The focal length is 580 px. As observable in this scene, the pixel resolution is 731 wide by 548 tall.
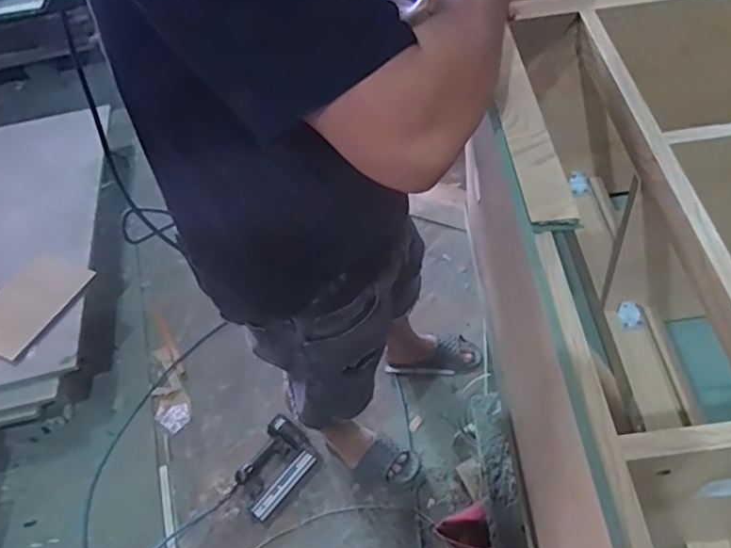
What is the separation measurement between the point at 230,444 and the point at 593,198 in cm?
116.1

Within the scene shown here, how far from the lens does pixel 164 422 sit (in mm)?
1660

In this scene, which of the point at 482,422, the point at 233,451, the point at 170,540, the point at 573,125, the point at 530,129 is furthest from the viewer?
the point at 233,451

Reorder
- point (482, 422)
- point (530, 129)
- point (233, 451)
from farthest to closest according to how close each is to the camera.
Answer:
1. point (233, 451)
2. point (482, 422)
3. point (530, 129)

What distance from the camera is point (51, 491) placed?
5.185ft

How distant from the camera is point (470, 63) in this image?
45.0cm

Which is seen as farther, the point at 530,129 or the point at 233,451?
the point at 233,451

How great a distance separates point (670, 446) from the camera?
1.173 ft

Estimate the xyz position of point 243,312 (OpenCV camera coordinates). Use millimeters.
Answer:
(-157, 51, 793)

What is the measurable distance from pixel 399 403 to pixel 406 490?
0.242 meters

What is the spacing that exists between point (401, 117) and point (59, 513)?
5.087 feet

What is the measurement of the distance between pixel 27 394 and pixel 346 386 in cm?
111.6

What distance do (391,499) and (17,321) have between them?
114.5cm

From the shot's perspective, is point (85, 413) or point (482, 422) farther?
point (85, 413)

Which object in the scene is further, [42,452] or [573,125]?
[42,452]

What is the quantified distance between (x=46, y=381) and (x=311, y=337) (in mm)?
1129

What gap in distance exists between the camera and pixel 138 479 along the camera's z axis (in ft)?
5.193

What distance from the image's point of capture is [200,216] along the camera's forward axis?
0.683 meters

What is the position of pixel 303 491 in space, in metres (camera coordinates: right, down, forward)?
(-0.149, 0.552, 1.485)

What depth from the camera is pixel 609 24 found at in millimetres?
683

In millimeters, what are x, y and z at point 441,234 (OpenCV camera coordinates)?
(263, -131, 1961)

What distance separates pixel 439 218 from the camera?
6.610ft

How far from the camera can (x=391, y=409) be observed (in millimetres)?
1589
